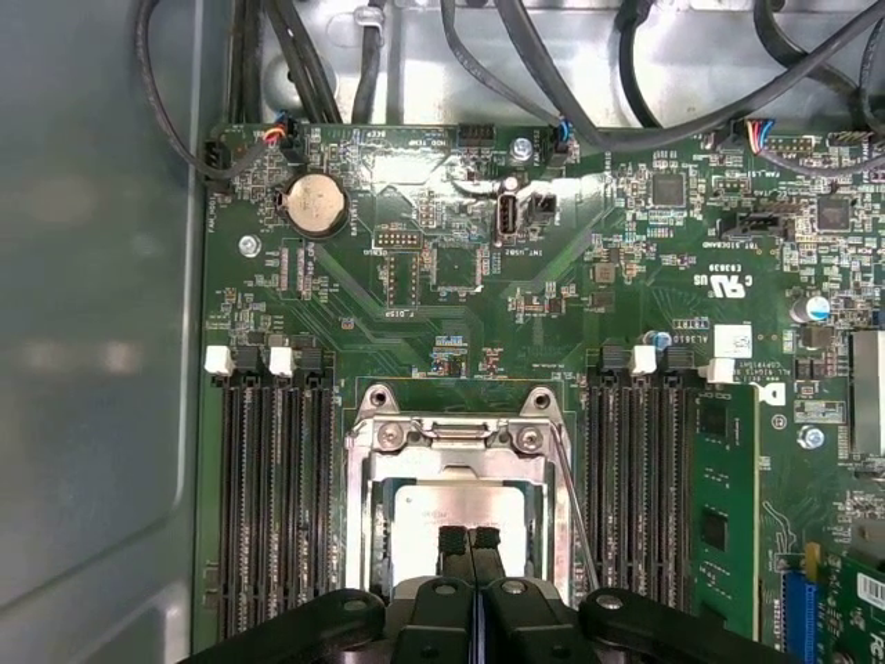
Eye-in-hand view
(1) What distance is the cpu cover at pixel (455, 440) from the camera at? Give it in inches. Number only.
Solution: 7.2
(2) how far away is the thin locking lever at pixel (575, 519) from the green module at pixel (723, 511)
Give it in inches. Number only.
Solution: 1.8
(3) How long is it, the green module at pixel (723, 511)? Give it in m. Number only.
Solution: 0.067
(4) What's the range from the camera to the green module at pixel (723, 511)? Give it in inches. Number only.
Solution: 6.5
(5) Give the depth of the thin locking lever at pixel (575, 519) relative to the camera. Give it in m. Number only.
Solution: 0.184
